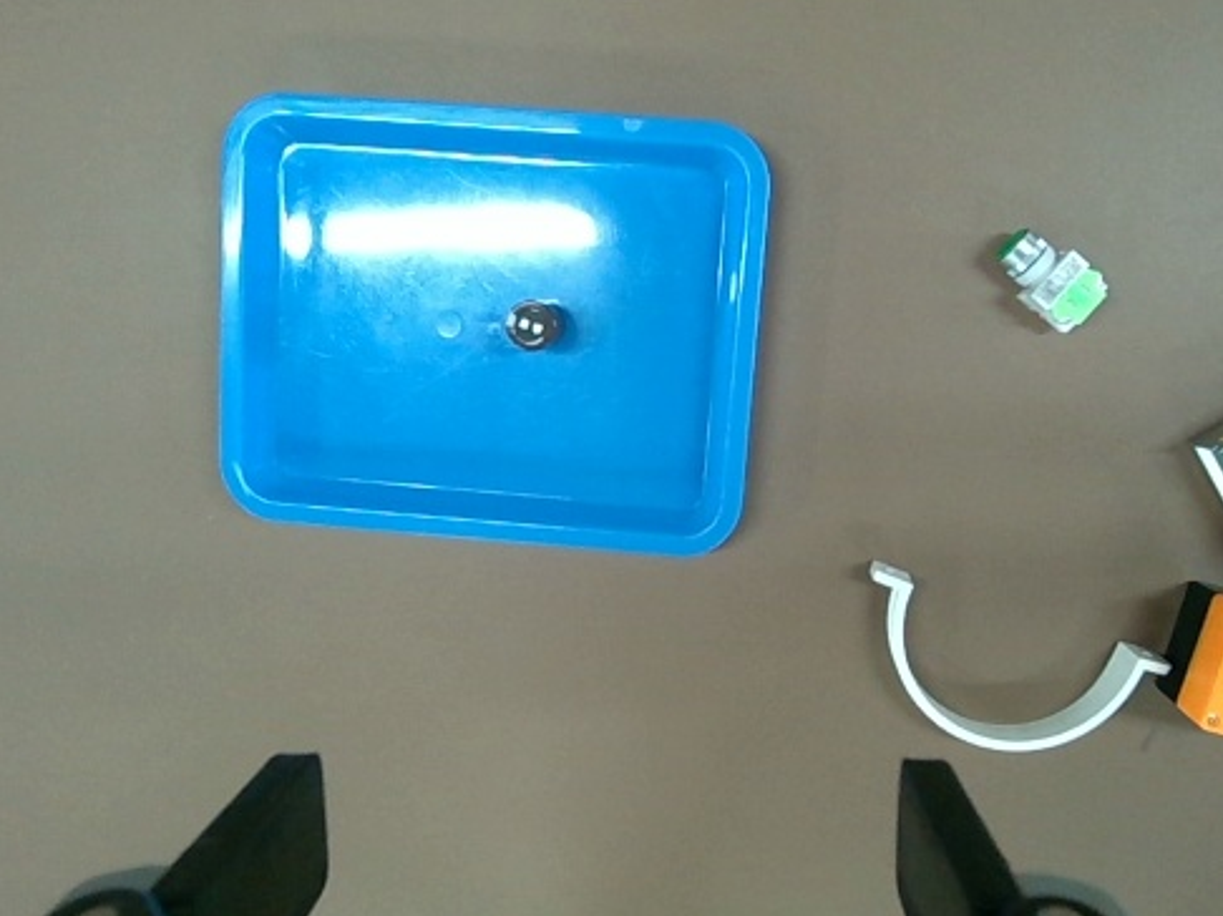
the blue tray seen at (393,232) width, estimated (inches) = 13
depth at the blue tray seen at (393,232) (inches) = 24
